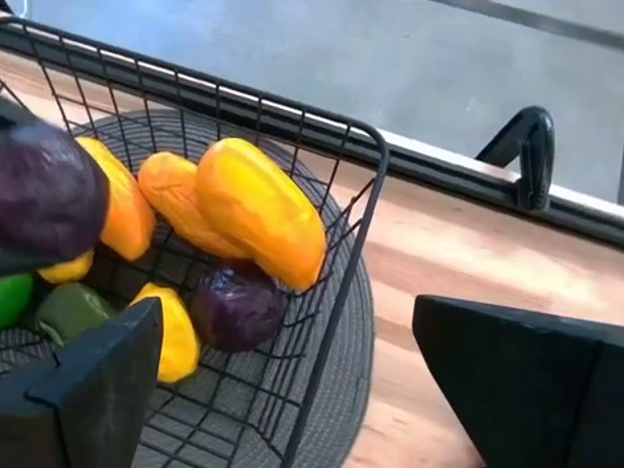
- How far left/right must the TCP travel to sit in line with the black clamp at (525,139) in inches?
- right by 8.8 in
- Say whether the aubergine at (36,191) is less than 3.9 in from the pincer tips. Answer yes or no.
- no
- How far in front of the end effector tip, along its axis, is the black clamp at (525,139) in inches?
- approx. 11.0 in
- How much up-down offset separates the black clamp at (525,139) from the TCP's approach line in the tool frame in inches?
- up by 0.3 in
